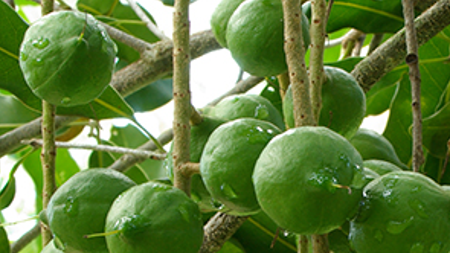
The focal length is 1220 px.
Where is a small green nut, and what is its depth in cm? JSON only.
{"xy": [67, 58], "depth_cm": 34.0}
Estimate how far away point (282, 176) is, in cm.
29.9
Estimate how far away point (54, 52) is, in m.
0.341
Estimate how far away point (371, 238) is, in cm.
31.1
